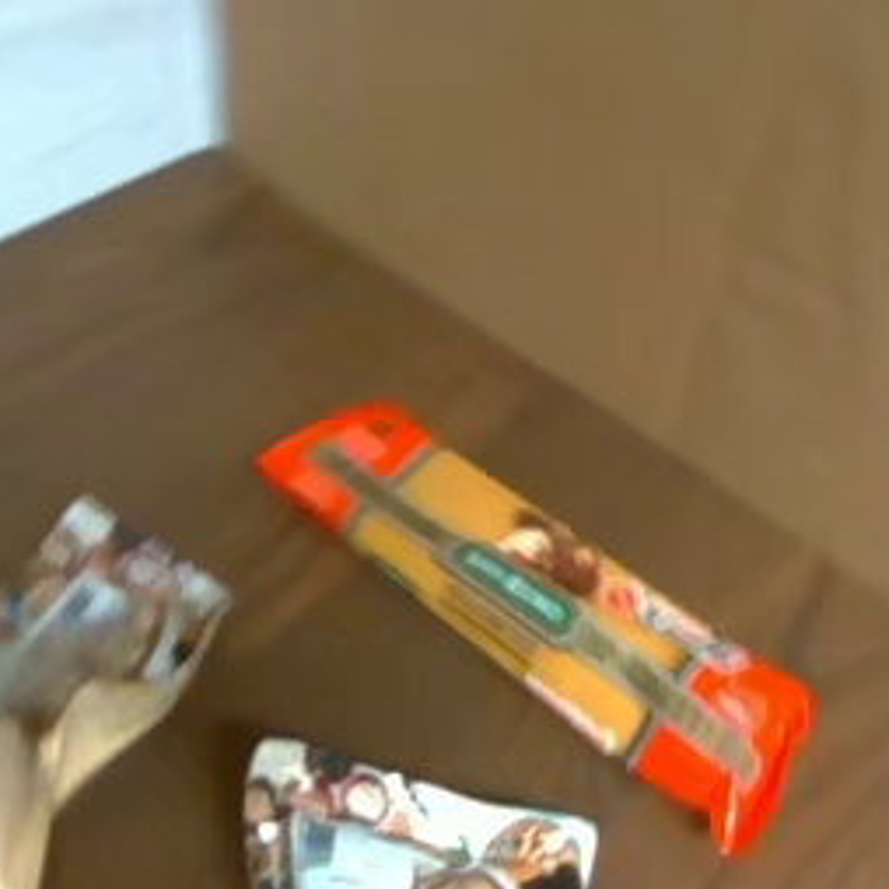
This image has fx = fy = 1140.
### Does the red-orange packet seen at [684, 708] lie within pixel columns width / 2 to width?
Yes.

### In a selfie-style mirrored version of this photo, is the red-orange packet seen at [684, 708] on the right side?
No.

